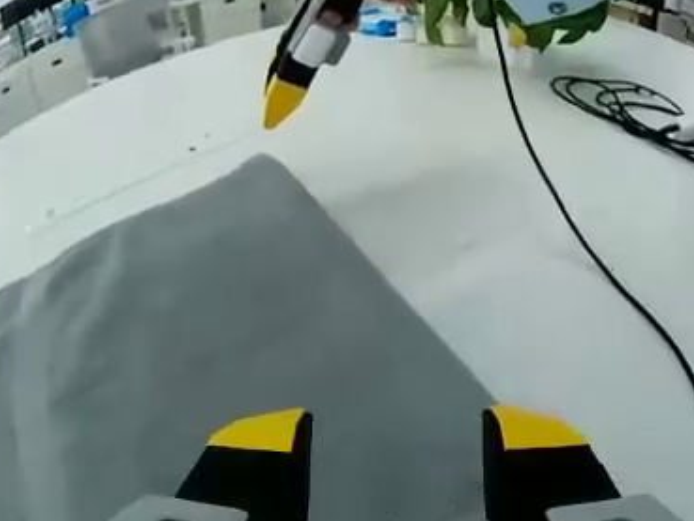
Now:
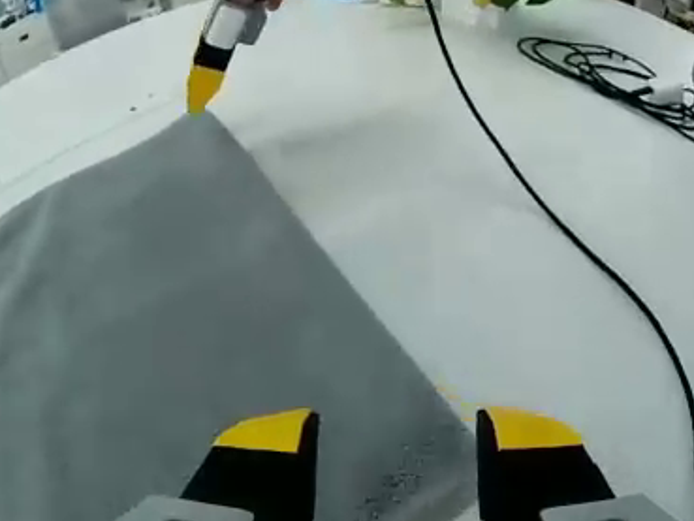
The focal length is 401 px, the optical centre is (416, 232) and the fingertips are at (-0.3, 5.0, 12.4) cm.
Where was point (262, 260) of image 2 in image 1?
[341, 301]
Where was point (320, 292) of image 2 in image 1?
[396, 331]
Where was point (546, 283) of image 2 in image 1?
[586, 318]
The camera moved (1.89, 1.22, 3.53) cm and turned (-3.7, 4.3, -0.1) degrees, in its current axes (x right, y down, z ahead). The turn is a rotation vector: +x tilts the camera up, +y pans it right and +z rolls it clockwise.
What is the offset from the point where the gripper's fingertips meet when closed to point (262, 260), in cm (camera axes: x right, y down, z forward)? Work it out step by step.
Match in image 1: (341, 301)
Lens distortion: too large to triangulate
Depth by eye: about 22.0 cm
Right of the camera: about -8.9 cm
Down from the camera: about 1.6 cm
From the fingertips = (right, down, depth) - fingertips = (-8.9, 1.6, 22.0) - (-0.3, 5.0, 12.4) = (-8.6, -3.4, 9.6) cm
Is that point where the fingertips would close? no
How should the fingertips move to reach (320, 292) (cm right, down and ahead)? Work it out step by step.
Match in image 1: (396, 331)
Lens distortion: small
Corrected for the turn = (396, 331) rotated by (3.7, -4.3, 0.1) degrees = (366, 304)
Parallax in x = 366 - 320 = 46 px
Pixels from centre = 366 - 416 = -50 px
Depth = (focal length * move right - pixels from centre * move ahead) / parallax = (401 * 1.89 - (-50) * 3.53) / 46 = (757.89 - (-176.5)) / 46 = 934.39 / 46 = 20.3 cm
Right of the camera: about -5.0 cm
Down from the camera: about 3.1 cm
From the fingertips = (right, down, depth) - fingertips = (-5.0, 3.1, 20.3) - (-0.3, 5.0, 12.4) = (-4.7, -1.9, 7.9) cm
Is that point where the fingertips would close? no
